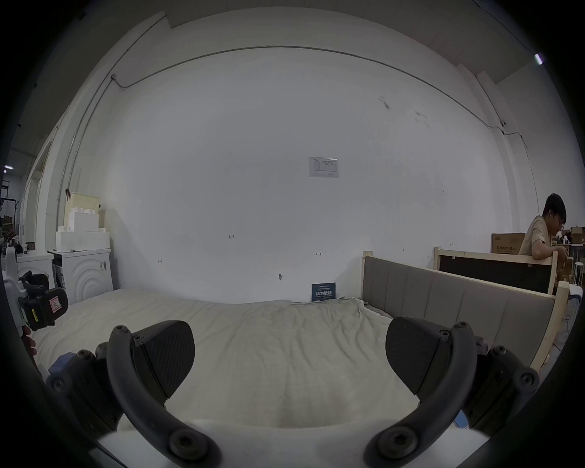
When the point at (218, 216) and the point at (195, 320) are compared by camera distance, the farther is the point at (218, 216).
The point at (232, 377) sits 0.41 m from the camera.
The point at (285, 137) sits 1.21 m from the camera.
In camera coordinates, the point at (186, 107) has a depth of 1.14 m.
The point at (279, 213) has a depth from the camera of 1.21 m.
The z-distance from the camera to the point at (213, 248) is 1.17 m.
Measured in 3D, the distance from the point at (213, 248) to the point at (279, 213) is 0.54 m.
